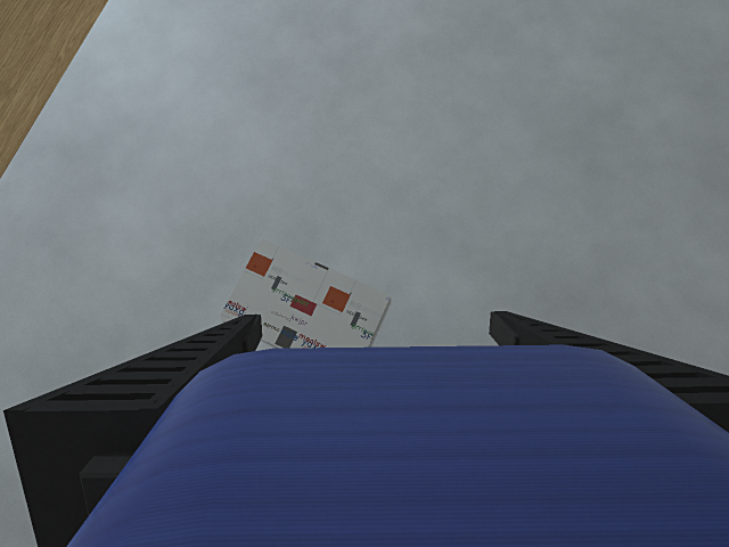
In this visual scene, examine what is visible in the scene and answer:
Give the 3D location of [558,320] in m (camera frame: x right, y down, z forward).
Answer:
(0.107, 0.026, 0.237)

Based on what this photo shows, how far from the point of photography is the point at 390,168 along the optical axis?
0.861 feet

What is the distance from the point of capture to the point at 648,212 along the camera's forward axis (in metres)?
0.251

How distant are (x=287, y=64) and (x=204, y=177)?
0.320ft

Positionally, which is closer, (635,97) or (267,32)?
(635,97)

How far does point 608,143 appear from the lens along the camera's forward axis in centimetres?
26.3

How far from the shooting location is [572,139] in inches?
10.39

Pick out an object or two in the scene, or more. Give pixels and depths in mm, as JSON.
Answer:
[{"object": "card", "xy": [304, 301], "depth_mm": 242}]

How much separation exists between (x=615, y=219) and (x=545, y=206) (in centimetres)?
4.0

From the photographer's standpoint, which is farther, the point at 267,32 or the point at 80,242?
the point at 267,32

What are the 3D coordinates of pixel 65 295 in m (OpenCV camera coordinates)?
(-0.183, 0.014, 0.247)

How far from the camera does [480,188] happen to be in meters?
0.257

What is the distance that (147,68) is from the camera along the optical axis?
286 millimetres

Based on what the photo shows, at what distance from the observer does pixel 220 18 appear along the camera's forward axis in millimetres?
295

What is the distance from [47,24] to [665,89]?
1.574 m

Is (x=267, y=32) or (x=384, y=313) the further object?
(x=267, y=32)

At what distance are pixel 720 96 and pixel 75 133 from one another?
416 millimetres

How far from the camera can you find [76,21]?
46.71 inches
